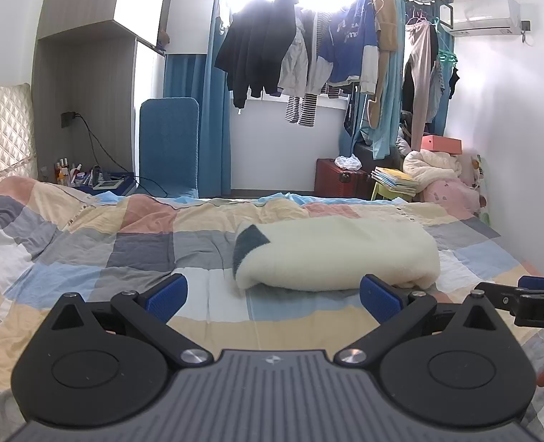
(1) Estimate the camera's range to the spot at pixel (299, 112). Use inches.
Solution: 75.7 inches.
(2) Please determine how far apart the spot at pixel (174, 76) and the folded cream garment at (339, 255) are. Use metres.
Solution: 2.045 metres.
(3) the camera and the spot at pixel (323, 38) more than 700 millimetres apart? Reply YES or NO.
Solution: YES.
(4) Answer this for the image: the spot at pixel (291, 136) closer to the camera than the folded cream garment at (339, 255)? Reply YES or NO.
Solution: NO.
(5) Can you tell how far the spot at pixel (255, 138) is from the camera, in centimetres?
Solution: 228.1 centimetres.
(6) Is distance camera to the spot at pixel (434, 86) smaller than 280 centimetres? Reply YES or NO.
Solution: YES.
